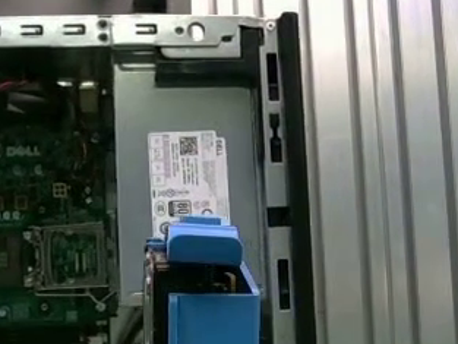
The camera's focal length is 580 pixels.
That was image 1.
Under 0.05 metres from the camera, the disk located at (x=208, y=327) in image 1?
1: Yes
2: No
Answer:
2: No
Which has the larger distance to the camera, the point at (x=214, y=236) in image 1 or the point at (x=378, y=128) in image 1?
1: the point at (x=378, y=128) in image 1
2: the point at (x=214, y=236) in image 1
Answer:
1: the point at (x=378, y=128) in image 1
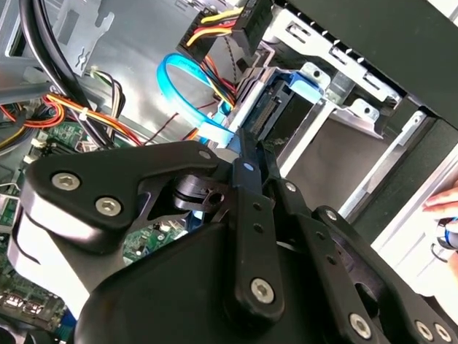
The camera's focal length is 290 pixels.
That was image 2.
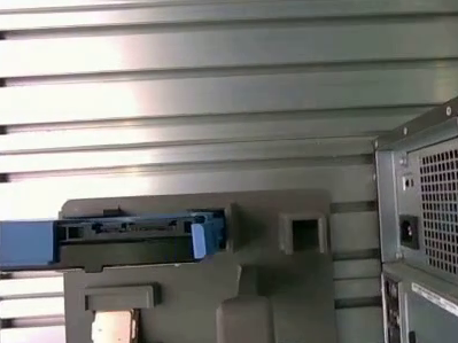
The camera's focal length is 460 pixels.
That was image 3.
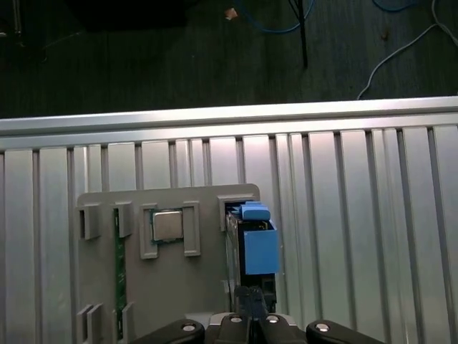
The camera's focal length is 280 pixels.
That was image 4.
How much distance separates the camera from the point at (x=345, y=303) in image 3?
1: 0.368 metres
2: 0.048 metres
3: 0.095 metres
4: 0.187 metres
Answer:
1: 0.368 metres
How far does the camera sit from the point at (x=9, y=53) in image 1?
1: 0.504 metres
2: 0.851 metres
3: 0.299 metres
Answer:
3: 0.299 metres
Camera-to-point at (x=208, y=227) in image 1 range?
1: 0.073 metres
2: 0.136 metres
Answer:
2: 0.136 metres
